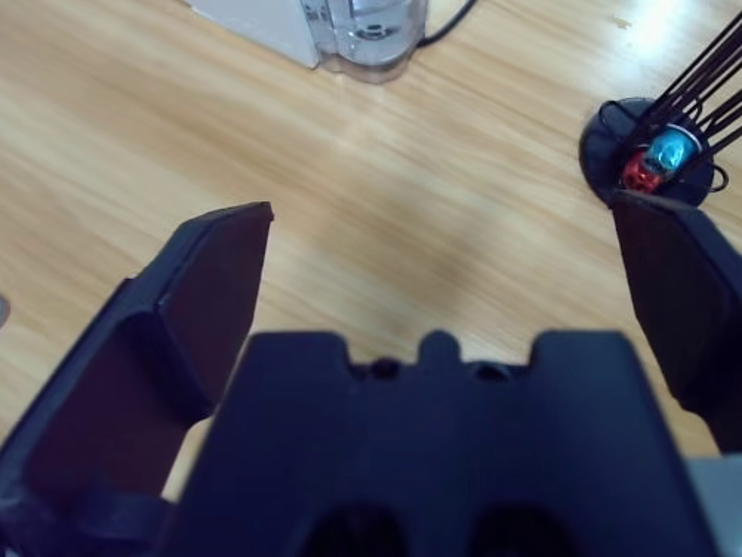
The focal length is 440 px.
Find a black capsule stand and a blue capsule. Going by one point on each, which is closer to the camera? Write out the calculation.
Black capsule stand: at (605, 151), depth: about 36.0 cm
Blue capsule: at (673, 147), depth: about 29.6 cm
Depths: 29.6 < 36.0
Closer to the camera: blue capsule
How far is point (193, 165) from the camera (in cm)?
34.4
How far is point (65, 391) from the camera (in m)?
0.06
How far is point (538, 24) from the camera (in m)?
0.40
